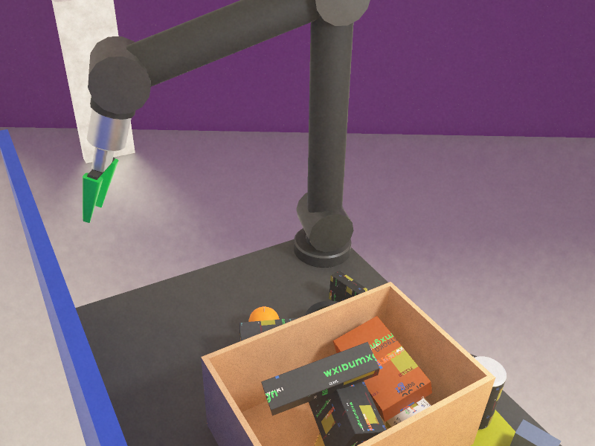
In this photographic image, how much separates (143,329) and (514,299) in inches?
77.02

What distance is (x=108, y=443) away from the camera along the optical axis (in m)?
0.498

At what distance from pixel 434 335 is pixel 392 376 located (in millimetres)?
105

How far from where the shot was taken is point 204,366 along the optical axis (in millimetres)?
903

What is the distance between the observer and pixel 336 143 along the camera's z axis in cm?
122.0

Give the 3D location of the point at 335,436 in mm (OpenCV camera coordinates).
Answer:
(57, 326, 878)

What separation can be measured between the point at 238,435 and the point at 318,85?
0.673m

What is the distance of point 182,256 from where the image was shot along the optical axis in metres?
2.823

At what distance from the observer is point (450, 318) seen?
8.273ft

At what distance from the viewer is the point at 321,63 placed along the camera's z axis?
3.681 ft

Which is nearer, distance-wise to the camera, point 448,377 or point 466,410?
point 466,410

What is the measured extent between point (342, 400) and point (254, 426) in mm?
206

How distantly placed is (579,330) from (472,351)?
51.6cm

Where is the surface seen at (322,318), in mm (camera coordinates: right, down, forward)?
(44, 167, 1008)

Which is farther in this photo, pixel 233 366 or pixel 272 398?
pixel 233 366

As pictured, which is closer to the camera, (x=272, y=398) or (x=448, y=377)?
(x=272, y=398)

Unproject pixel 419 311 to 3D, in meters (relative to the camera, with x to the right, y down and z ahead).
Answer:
(0.214, 0.156, 1.011)

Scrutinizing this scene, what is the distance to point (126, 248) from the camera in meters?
2.857

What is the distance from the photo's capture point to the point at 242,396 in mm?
1002

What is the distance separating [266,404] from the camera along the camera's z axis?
104.1cm

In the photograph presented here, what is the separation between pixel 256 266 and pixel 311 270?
131 mm
